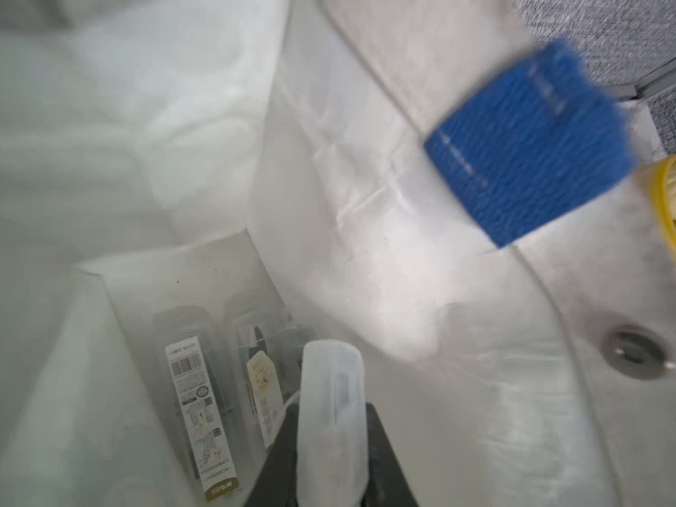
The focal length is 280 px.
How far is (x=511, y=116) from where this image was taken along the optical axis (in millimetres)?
74

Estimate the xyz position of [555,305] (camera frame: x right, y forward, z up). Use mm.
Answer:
(72, 98, -16)

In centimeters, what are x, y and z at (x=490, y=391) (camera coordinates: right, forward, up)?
(6.5, 12.5, -5.5)

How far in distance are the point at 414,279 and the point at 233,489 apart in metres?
0.206

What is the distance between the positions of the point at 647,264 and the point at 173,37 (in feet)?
0.431

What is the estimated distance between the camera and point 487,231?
3.62 inches

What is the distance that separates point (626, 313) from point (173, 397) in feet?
0.829

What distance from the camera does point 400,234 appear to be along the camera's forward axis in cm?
11.4

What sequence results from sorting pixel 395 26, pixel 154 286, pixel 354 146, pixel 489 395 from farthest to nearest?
pixel 154 286 → pixel 489 395 → pixel 354 146 → pixel 395 26

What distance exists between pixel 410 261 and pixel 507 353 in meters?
0.051

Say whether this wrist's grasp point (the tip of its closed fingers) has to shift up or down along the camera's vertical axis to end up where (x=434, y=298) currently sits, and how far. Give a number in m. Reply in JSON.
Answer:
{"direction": "up", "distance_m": 0.033}

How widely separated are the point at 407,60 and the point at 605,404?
118mm

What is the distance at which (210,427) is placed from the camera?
20.7 cm

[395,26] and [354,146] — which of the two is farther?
[354,146]

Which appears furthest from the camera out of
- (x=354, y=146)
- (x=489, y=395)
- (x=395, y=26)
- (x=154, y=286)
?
(x=154, y=286)

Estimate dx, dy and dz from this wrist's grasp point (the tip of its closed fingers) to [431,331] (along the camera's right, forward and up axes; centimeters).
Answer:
(5.2, 5.0, 1.5)

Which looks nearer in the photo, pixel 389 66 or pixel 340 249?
pixel 389 66

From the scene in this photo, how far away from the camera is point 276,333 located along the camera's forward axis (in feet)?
0.786

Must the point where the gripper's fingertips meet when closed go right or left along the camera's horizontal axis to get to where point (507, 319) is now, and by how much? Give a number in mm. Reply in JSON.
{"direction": "right", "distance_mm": 70}

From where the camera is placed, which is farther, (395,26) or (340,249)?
(340,249)

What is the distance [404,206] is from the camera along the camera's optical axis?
0.104 meters

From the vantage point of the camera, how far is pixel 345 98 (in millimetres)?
91

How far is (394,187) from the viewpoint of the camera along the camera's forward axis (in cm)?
10.1

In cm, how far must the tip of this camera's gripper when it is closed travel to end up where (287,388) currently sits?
15.0

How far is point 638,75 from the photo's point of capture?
0.514 m

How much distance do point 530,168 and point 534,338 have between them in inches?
2.44

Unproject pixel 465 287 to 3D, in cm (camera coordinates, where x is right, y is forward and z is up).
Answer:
(5.0, 11.5, -1.2)
